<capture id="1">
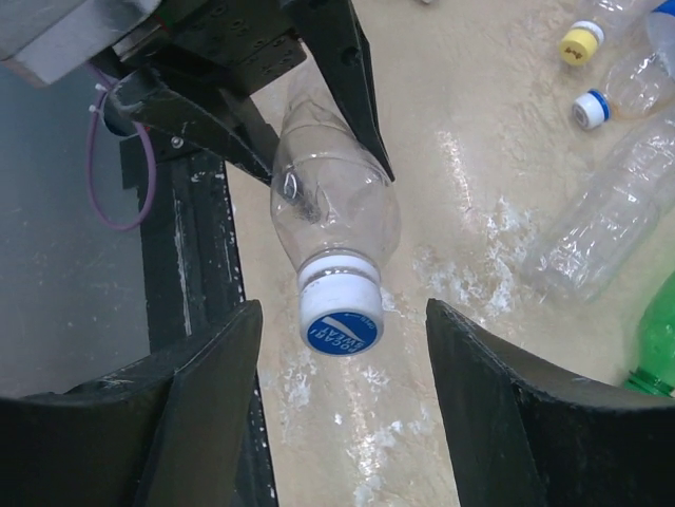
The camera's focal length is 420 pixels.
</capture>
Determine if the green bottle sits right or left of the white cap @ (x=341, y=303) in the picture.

Right.

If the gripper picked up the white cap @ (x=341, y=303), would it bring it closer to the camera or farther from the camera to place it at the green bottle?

Farther.

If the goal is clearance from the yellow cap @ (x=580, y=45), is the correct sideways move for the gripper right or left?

Left.

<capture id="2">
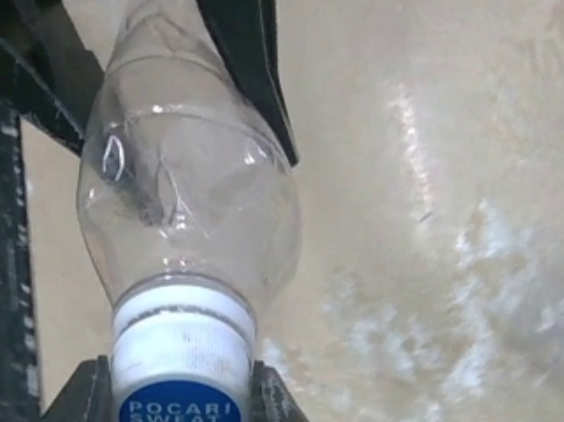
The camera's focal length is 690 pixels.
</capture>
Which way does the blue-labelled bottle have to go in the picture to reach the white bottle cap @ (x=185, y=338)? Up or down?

Down.

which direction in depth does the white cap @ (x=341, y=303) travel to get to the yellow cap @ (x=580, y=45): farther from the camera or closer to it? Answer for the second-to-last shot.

Farther.

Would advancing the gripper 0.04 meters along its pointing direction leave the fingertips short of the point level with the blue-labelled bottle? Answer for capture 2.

No.

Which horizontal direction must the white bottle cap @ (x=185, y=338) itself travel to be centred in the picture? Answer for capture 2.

Right.

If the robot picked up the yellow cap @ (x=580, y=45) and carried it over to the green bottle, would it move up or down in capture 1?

Down.

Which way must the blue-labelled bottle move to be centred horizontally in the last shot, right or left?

Right.

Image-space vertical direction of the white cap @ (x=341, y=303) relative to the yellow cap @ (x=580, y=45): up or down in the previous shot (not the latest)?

Down.

